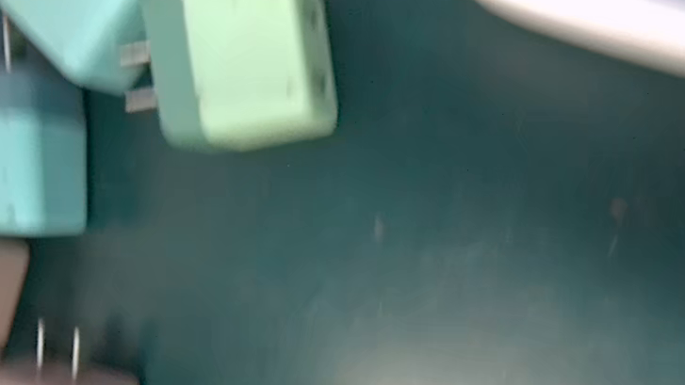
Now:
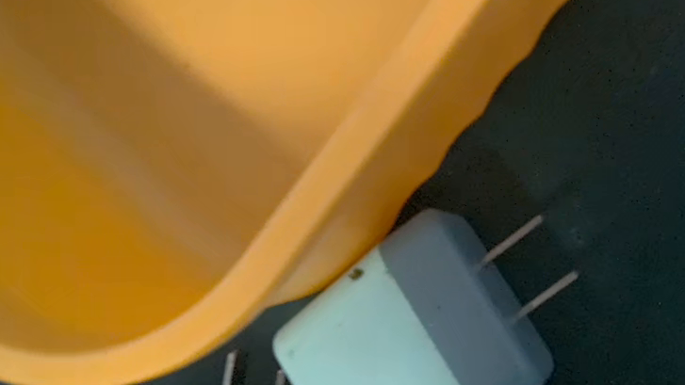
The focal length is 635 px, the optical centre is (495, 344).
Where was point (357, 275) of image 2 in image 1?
out of view
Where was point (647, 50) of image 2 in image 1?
out of view
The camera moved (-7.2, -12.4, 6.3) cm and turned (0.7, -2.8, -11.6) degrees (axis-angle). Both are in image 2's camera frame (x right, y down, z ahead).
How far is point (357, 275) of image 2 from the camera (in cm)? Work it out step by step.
Same point in image 1: out of view, so can't triangulate
Depth by eye ≈ 12.6 cm
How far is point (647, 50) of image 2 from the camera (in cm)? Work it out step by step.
Same point in image 1: out of view, so can't triangulate
Depth by eye ≈ 13.7 cm
